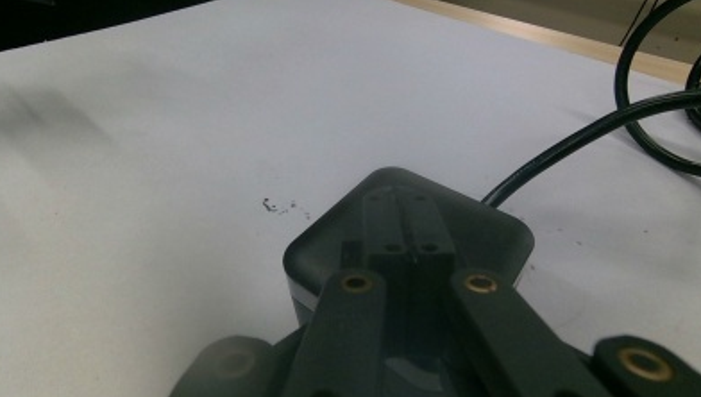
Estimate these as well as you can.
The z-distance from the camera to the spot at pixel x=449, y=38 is 36.6 centimeters.
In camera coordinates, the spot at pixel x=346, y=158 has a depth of 24.1 centimeters.
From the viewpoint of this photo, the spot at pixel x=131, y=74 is 34.0 centimeters away.
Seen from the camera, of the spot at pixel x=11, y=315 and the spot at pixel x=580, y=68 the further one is the spot at pixel x=580, y=68.
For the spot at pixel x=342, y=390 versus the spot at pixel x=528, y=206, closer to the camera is the spot at pixel x=342, y=390.
